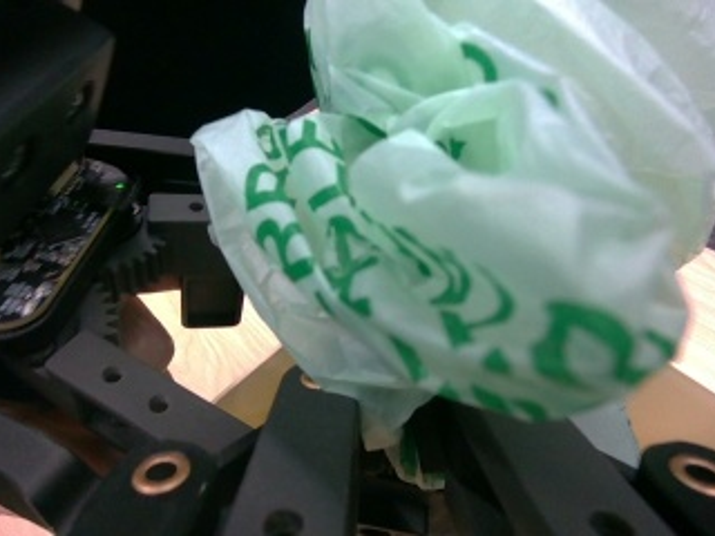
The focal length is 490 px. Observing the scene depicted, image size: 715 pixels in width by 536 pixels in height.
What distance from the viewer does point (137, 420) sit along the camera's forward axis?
87 mm

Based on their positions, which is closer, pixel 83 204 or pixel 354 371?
pixel 354 371

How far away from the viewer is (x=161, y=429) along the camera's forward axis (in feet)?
0.287

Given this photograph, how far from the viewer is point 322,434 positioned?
65mm

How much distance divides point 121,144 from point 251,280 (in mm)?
84

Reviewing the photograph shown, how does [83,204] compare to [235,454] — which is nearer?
[235,454]

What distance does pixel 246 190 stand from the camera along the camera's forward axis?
0.229 ft

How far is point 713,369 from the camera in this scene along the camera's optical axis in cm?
33.7

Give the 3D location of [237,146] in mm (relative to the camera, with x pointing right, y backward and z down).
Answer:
(-18, -73, -18)

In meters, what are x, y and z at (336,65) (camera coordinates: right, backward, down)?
(-0.003, -0.070, -0.029)

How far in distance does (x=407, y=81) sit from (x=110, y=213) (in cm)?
8.5

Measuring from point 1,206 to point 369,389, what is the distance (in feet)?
0.266

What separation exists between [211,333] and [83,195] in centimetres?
28.3

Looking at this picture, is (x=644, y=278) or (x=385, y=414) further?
(x=385, y=414)

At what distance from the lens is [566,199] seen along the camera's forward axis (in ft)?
0.165

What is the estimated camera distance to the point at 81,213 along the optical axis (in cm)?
11.3

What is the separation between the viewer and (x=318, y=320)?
72 millimetres

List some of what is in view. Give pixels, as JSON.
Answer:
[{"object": "bag", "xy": [490, 224]}]
